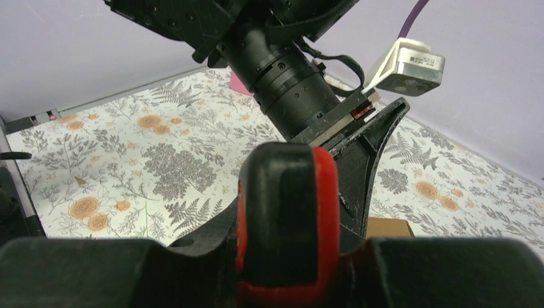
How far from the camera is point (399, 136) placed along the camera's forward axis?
0.608 metres

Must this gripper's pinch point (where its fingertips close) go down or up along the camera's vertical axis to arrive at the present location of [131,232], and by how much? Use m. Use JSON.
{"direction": "down", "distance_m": 0.091}

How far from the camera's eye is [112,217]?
1.361 feet

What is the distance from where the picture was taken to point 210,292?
58mm

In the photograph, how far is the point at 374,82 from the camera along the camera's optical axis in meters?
0.216

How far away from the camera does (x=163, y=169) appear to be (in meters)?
0.490

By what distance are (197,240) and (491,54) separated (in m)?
0.653

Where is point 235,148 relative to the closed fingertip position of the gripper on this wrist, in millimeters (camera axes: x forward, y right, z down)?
(392, -75, -35)

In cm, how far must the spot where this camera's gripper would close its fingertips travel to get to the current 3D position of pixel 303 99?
9.2

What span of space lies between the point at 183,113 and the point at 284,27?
458 millimetres

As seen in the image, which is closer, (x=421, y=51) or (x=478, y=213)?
(x=421, y=51)

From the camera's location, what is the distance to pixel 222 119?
1.983ft

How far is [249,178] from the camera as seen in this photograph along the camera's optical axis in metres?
0.064

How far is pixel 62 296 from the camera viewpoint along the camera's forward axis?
0.100 ft

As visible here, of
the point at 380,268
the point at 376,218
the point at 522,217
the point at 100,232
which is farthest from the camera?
the point at 522,217

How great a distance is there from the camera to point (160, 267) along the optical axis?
0.040 metres

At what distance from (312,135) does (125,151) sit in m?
0.436

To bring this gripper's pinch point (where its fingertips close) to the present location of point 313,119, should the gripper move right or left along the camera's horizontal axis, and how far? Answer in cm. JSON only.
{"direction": "right", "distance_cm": 3.0}

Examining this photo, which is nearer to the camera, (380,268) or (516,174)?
(380,268)

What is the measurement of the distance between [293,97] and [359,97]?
49 mm

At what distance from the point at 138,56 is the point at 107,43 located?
0.255 feet

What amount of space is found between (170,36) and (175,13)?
0.020 metres

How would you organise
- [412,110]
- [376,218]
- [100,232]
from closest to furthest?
[376,218]
[100,232]
[412,110]

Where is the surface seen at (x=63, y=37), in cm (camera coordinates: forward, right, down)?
(58.1, -44.7, -25.3)

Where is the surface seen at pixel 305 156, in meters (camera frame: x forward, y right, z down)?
(0.065, 0.007, 0.000)

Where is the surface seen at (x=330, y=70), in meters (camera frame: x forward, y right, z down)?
(0.801, 0.160, -0.251)

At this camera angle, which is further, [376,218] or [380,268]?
[376,218]
